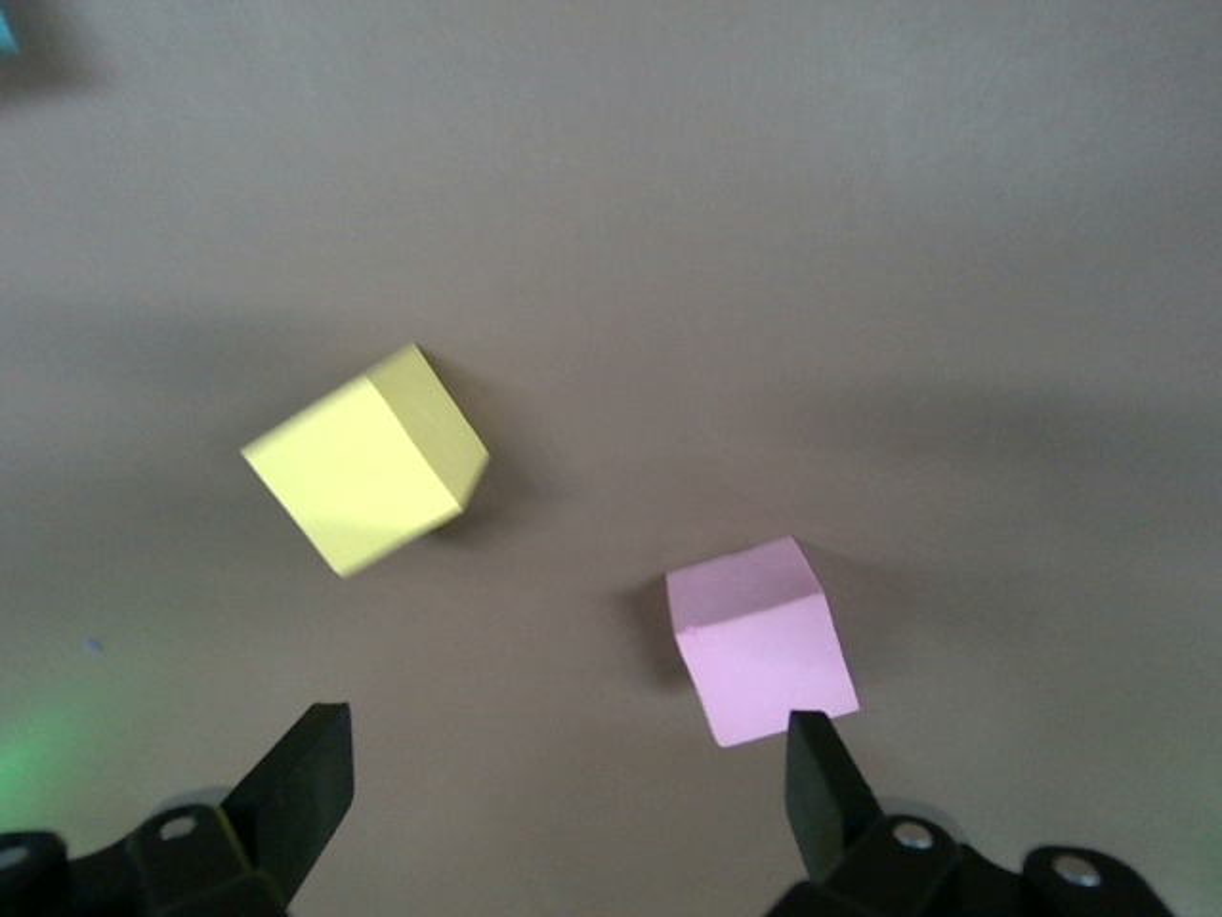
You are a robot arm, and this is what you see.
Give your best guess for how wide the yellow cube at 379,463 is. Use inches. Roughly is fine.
~3 in

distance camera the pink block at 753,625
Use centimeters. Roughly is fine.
~30 cm

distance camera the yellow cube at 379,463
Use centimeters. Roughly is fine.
~28 cm

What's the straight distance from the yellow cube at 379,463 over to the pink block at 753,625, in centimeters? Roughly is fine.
~16 cm

